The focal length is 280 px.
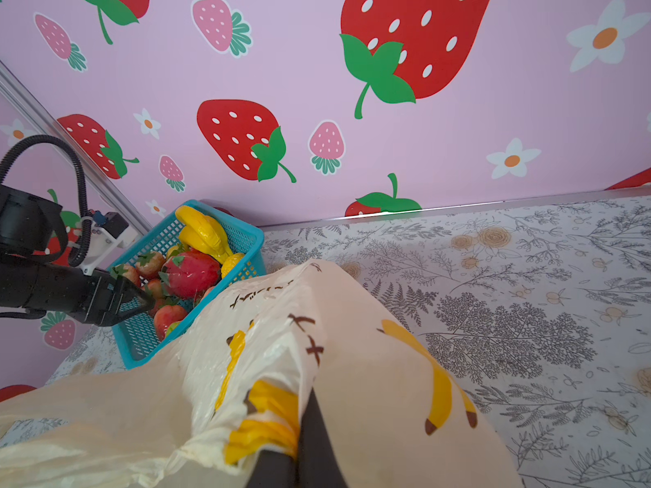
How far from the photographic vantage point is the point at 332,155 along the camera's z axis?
19.94 inches

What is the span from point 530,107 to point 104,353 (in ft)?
2.77

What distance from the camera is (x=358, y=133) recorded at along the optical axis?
1.537 feet

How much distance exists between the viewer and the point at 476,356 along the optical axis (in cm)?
33.3

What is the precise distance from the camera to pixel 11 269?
277mm

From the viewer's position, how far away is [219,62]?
43.8 cm

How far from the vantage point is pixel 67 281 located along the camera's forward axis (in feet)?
1.06

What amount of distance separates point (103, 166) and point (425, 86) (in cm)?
79.1

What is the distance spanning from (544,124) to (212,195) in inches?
24.83

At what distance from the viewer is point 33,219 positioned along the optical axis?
0.29 m

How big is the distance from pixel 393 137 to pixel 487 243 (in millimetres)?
206

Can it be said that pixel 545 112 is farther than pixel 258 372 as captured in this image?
Yes

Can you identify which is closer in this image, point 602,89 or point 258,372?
point 258,372

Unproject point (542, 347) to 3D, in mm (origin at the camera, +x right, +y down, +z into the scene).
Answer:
(227, 102, 320)

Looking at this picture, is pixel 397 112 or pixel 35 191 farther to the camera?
pixel 35 191

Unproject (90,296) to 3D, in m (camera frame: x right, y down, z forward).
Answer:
(-0.320, 0.067, 0.343)

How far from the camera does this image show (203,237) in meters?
0.49

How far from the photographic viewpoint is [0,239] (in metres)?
0.27

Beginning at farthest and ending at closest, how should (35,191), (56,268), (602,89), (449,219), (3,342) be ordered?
(35,191), (3,342), (449,219), (602,89), (56,268)

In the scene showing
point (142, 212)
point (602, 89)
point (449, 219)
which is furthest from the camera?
point (142, 212)

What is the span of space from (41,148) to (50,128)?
0.05m

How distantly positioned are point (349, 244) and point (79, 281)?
0.41 meters

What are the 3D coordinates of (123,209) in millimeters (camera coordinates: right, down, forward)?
(-599, -95, 752)
